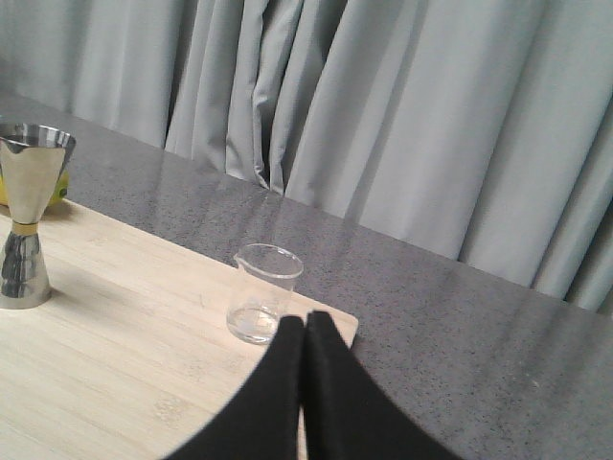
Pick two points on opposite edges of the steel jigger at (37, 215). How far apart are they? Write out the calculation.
Physical size ≈ 12.2 cm
Edges: (37, 126), (37, 305)
Size in pixels = 305 − 126 = 179 px
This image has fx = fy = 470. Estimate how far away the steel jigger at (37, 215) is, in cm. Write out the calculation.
Depth = focal length × physical size ÷ size in pixels = 470 × 12.2 ÷ 179 = 32.0 cm
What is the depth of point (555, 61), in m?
0.65
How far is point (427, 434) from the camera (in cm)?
6.9
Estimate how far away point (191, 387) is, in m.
0.29
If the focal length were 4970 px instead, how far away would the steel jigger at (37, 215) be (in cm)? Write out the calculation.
Depth = focal length × physical size ÷ size in pixels = 4970 × 12.2 ÷ 179 = 338.7 cm
